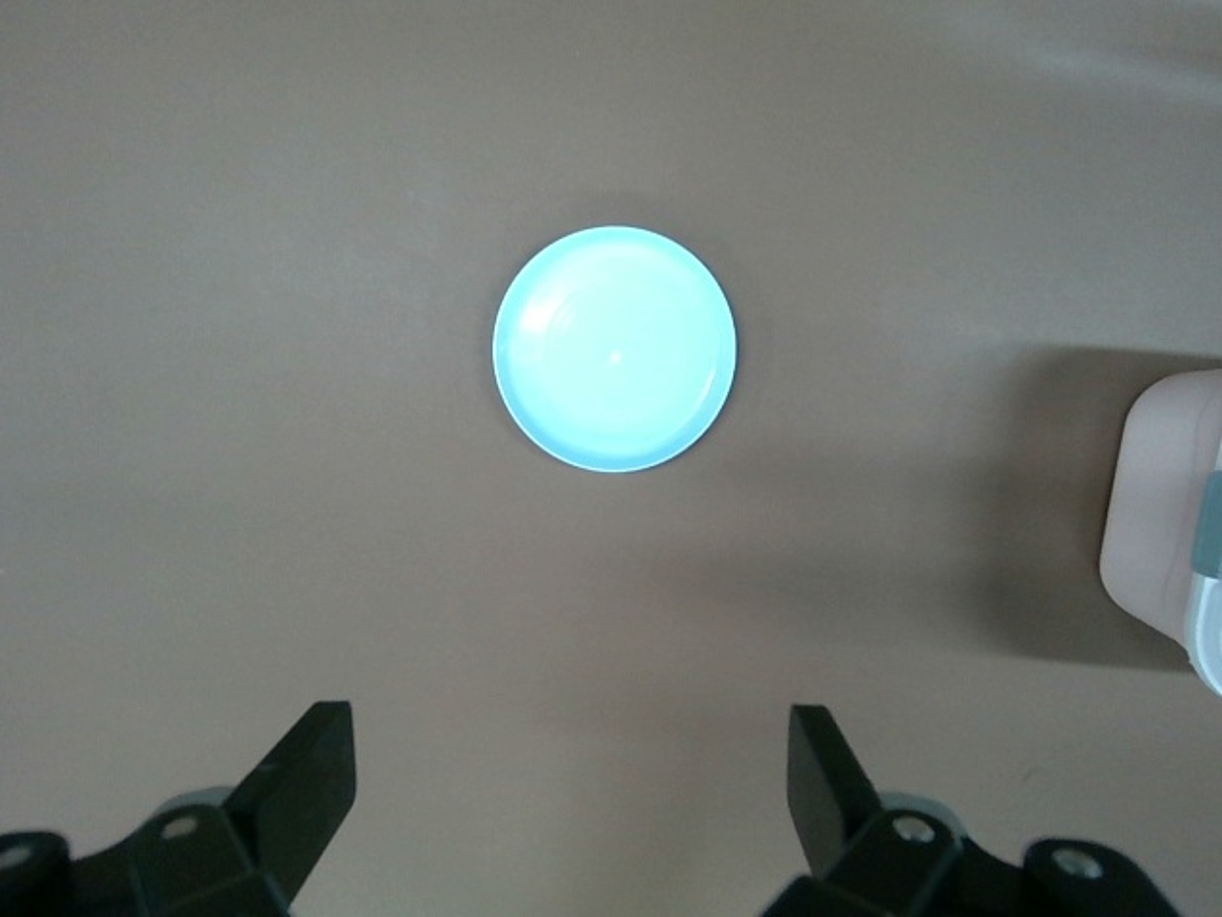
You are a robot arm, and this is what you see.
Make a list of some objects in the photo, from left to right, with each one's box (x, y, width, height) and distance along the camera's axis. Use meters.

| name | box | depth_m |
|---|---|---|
| light blue round lid | [493, 227, 244, 245] | 0.577 |
| white plastic container | [1100, 371, 122, 322] | 0.510 |

